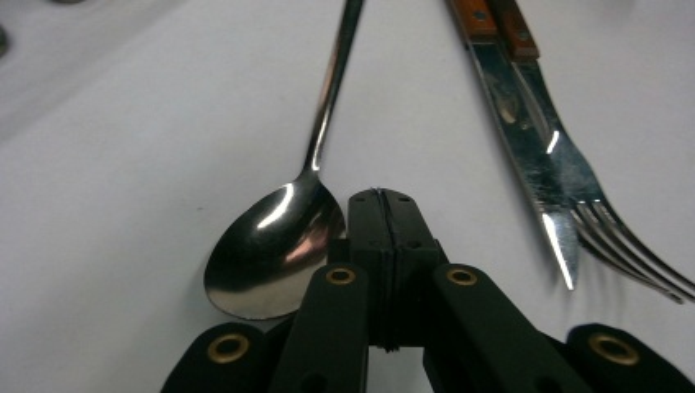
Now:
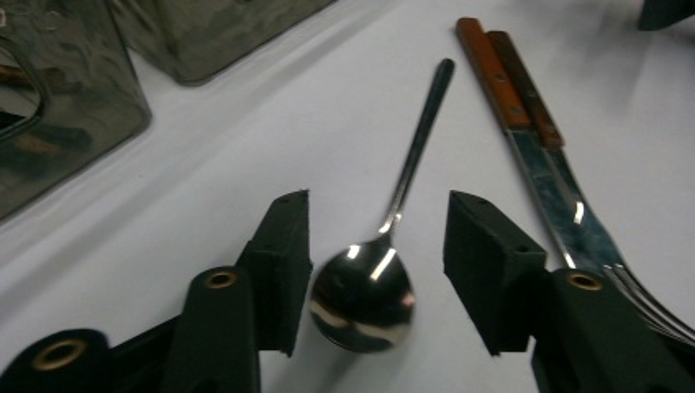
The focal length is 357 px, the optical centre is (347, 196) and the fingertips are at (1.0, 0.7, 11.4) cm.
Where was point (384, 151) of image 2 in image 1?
[308, 73]
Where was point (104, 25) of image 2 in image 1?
out of view
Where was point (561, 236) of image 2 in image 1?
[523, 167]
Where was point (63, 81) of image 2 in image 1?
out of view
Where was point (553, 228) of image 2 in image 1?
[514, 159]
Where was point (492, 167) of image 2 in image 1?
[448, 89]
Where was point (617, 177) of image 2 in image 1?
[606, 95]
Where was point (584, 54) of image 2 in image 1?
out of view
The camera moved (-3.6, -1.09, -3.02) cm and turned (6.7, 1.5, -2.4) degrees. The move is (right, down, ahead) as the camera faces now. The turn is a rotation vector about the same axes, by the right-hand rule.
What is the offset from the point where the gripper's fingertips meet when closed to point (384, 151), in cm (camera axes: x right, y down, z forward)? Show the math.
Match in image 1: (308, 73)
Lens distortion: small
Corrected for the turn = (308, 73) rotated by (-6.7, -1.5, 2.4) degrees = (304, 116)
Shift in x = 304 - 384 = -80 px
Pixels from centre = 304 - 347 = -43 px
Depth = (focal length · move right - pixels from centre · move ahead) / shift = (357 · (-3.6) - (-43) · (-3.02)) / (-80) = (-1285.2 - 129.86) / (-80) = -1415.06 / (-80) = 17.7 cm
Right of the camera = (x - centre x) · depth / focal length = (384 - 347) · 17.7 / 357 = 1.8 cm
Down from the camera = (y - centre y) · depth / focal length = (151 - 196) · 17.7 / 357 = -2.2 cm
Offset = (right, down, depth) - fingertips = (1.8, -2.2, 17.7) - (1.0, 0.7, 11.4) = (0.8, -2.9, 6.3) cm
Would the fingertips close on that exact spot? no
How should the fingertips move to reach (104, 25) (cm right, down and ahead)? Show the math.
Match in image 1: out of view, so can't triangulate
Estimated depth ≈ 12.2 cm
Right of the camera = (x - centre x) · depth / focal length = (104 - 347) · 12.2 / 357 = -8.3 cm
Down from the camera = (y - centre y) · depth / focal length = (25 - 196) · 12.2 / 357 = -5.8 cm
Offset = (right, down, depth) - fingertips = (-8.3, -5.8, 12.2) - (1.0, 0.7, 11.4) = (-9.3, -6.5, 0.8) cm
Would the fingertips close on that exact spot? no
